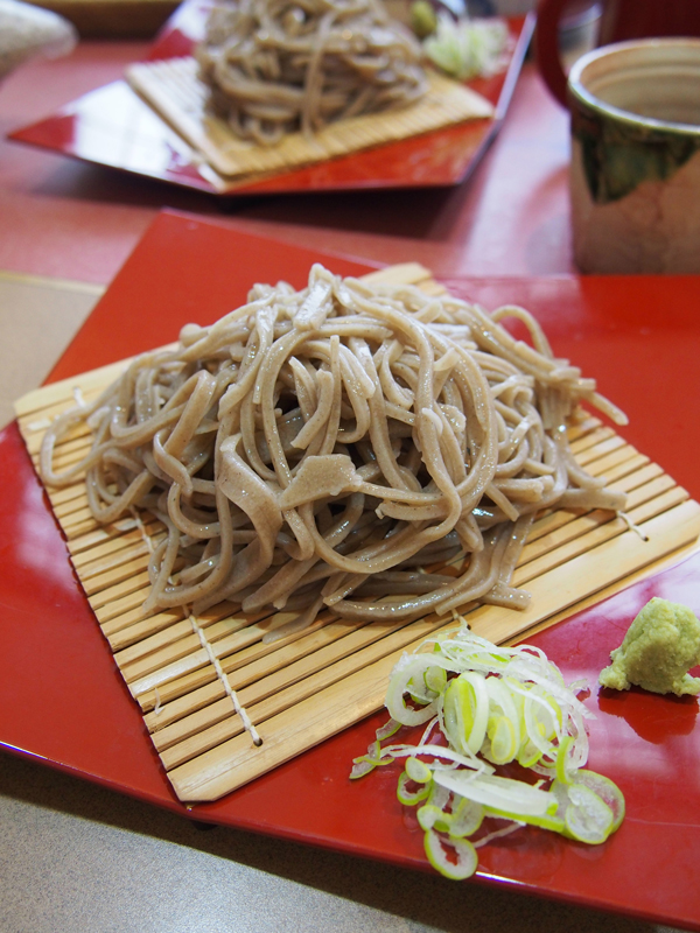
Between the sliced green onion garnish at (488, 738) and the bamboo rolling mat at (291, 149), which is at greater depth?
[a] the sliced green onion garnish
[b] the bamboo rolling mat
[b]
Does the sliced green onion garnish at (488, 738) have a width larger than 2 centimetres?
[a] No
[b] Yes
[b]
